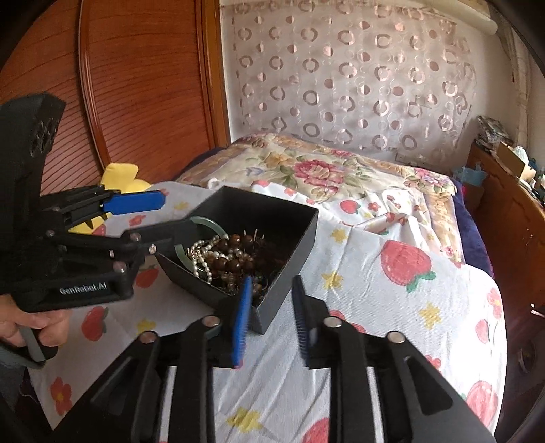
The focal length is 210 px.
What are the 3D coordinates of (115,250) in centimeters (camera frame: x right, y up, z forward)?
(-8.3, -1.1, 8.9)

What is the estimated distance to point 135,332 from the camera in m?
0.17

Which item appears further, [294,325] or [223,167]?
[223,167]

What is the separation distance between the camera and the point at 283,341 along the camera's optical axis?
0.17 meters

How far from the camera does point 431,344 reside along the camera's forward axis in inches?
5.57

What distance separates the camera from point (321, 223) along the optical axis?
28.6cm

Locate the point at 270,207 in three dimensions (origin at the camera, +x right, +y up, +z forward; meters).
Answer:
(-0.001, 0.026, 0.241)

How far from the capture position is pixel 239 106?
6.278ft

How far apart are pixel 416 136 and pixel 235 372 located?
2.04 meters

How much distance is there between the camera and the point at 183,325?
18.1 cm

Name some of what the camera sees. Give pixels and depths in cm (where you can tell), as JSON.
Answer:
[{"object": "box", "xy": [300, 232]}, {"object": "wooden door", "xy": [136, 85], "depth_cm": 60.1}]

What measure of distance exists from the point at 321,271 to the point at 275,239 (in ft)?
0.22

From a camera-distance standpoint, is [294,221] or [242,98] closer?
[294,221]

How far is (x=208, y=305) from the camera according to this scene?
7.74 inches

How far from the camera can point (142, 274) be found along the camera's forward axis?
0.753 ft

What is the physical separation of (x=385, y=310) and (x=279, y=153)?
1.06 meters

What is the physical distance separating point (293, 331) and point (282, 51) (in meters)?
2.09

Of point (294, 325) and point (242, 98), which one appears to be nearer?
point (294, 325)
